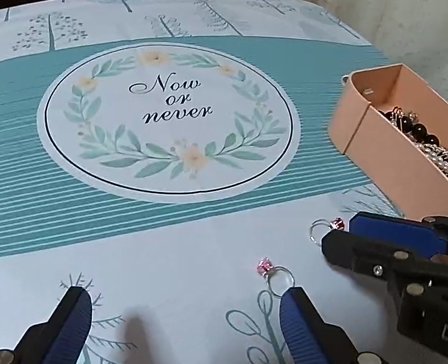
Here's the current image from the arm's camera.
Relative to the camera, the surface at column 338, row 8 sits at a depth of 0.64 metres.
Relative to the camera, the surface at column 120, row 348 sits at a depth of 0.13 metres.
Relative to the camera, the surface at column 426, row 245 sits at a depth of 0.15 metres.
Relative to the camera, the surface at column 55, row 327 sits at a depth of 0.08 metres.
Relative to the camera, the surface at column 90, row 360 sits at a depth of 0.12 metres.
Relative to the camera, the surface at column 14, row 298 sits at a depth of 0.13 metres.
